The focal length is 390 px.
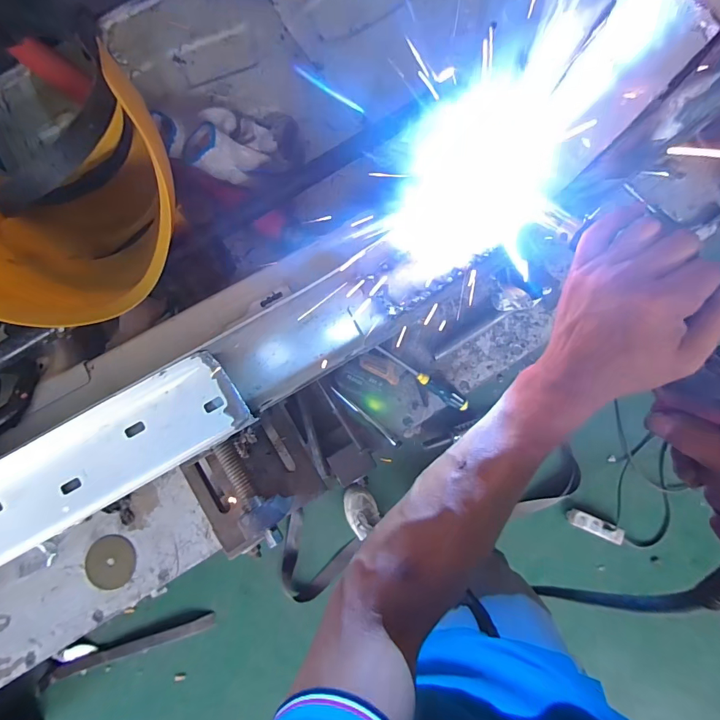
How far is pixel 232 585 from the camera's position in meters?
1.361

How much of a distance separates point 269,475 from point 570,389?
45.2cm

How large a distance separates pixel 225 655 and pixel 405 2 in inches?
71.68

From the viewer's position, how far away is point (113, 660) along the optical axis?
1.396 m

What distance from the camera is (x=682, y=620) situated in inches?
53.22

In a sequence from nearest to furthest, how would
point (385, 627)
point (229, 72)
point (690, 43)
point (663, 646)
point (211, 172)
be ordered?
1. point (690, 43)
2. point (385, 627)
3. point (211, 172)
4. point (229, 72)
5. point (663, 646)

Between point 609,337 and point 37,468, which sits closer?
point 609,337

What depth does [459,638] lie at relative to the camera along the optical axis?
45.5cm

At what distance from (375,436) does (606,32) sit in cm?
70.1

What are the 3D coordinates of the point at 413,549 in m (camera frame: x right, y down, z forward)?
(0.039, 0.137, 0.284)

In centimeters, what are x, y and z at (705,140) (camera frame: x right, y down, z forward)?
(81.8, -52.1, 92.5)

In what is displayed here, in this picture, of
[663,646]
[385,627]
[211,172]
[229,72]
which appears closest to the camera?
[385,627]

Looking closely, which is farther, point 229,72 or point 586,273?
point 229,72

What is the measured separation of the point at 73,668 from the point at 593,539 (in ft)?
6.068

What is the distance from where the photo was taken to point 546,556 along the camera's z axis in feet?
4.458

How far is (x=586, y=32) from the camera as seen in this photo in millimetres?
250

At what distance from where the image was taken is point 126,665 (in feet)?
4.594

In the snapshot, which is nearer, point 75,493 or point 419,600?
point 419,600

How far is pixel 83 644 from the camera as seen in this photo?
137.0 cm

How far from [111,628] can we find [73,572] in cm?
78.2

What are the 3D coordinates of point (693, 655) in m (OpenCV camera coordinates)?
(1.168, 1.033, 1.367)

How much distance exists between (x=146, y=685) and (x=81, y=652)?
25.9 cm

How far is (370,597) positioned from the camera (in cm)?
27.7
